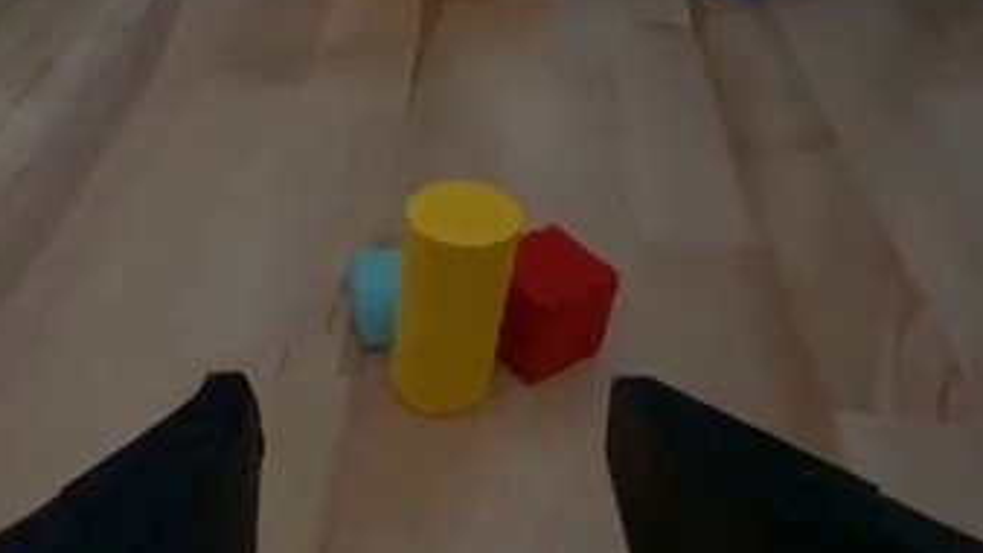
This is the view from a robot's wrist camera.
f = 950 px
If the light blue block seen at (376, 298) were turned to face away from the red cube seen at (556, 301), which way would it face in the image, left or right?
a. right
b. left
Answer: b. left
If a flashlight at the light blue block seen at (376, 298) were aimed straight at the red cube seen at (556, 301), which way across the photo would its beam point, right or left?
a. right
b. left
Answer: a. right
